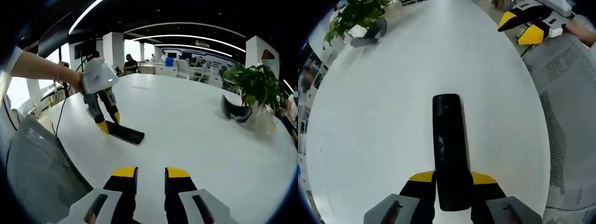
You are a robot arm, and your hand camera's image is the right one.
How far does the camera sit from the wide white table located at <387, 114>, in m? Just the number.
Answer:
0.16
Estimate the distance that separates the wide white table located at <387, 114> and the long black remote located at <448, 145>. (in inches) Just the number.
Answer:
5
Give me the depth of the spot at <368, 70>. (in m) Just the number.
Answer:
0.22
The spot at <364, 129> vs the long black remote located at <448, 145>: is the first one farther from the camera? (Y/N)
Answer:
Y
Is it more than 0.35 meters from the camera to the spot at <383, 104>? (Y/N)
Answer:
N
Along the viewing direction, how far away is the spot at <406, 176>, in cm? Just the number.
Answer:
12
